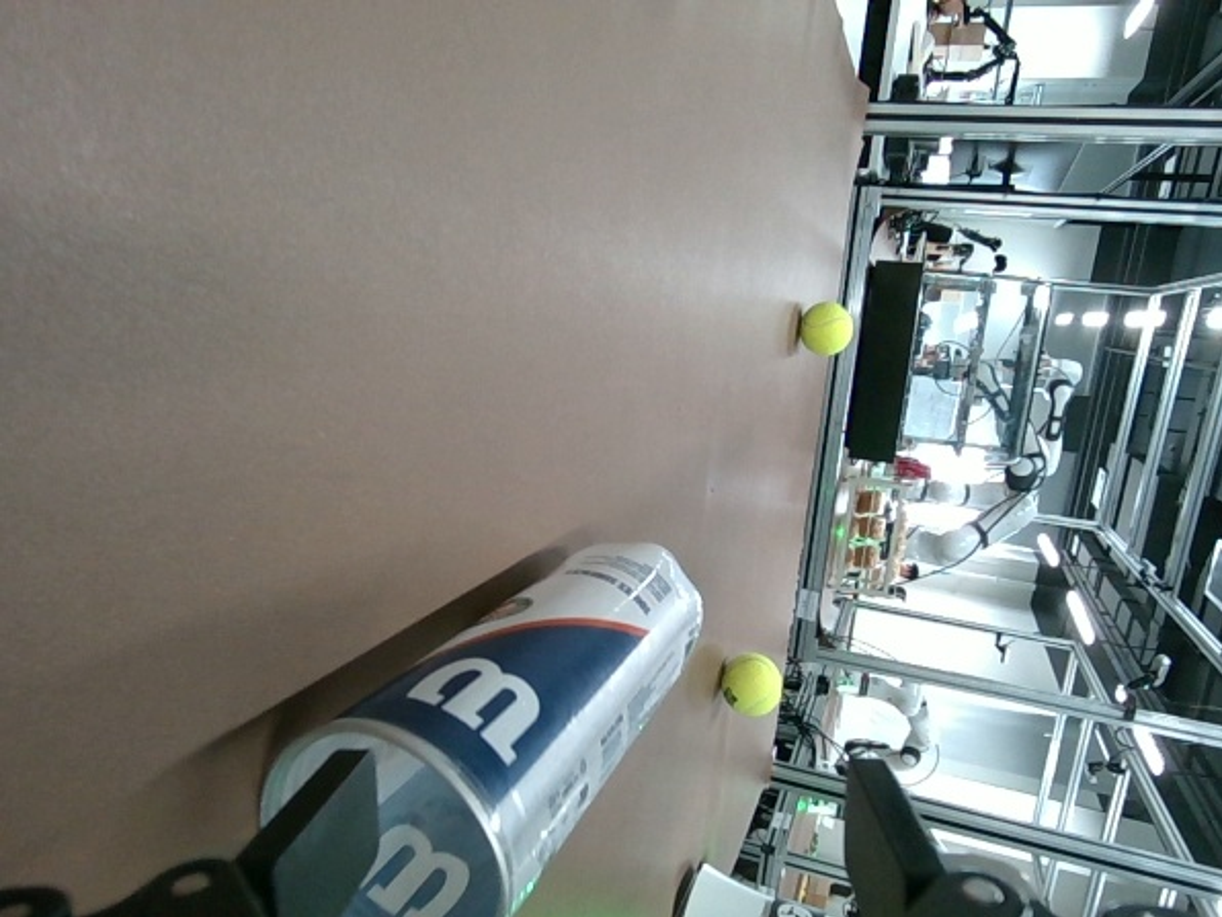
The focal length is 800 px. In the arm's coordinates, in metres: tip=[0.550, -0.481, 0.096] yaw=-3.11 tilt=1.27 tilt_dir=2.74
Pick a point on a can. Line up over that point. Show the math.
Can: pixel (495, 743)
Spot straight below the gripper: (223, 697)
Error right in the image ≈ 0.033 m
Error up in the image ≈ -0.032 m
Image right, in the arm's axes = (cos(yaw), sin(yaw)) = (cos(-3.11), sin(-3.11)) = (-1.000, -0.032)
Image up, in the arm's axes = (-sin(yaw), cos(yaw)) = (0.032, -1.000)
Move = error right * image right + error up * image up = 0.033 * (-1.000, -0.032) + (-0.032) * (0.032, -1.000) = (-0.034, 0.031) m
Goal = tip + move = (0.550, -0.481) + (-0.034, 0.031) = (0.516, -0.450) m
Distance to move = sqrt((-0.034)^2 + 0.031^2) = 0.046 m
Lined up already (within 0.02 m)? 0.046 >= 0.02, so no
